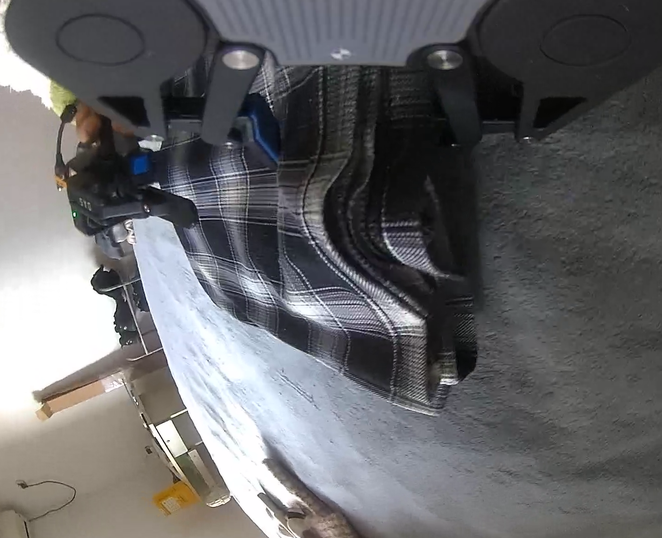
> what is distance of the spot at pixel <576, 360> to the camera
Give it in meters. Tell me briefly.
Maybe 0.110 m.
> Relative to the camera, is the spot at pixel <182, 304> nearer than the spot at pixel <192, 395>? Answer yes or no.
Yes.
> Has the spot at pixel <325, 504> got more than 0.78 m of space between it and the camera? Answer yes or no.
No.
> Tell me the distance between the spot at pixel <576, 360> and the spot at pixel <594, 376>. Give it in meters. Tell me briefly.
About 0.012 m, straight-line.
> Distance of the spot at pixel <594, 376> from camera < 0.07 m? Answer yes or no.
No.
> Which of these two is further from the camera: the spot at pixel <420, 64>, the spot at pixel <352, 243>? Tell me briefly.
The spot at pixel <352, 243>.
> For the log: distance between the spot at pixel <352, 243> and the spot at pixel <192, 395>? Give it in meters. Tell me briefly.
approx 0.803 m
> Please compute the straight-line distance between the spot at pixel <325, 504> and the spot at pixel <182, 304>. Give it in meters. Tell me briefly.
0.365 m or so.
